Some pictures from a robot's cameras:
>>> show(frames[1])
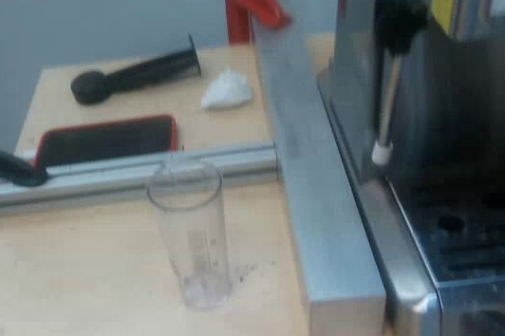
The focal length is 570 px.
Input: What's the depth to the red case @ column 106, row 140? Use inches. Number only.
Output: 24.1
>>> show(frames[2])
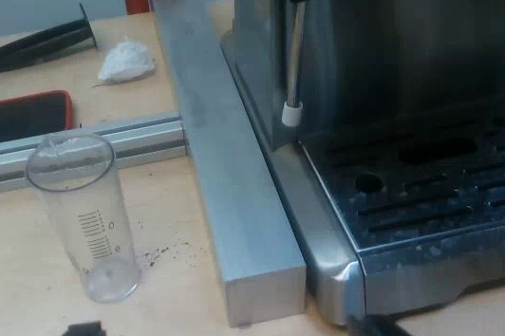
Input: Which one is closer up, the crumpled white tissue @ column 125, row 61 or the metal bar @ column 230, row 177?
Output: metal bar
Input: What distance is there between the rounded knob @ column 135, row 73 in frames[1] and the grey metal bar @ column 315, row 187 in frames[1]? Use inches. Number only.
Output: 13.3
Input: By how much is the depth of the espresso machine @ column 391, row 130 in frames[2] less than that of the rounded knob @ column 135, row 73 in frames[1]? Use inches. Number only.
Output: 11.3
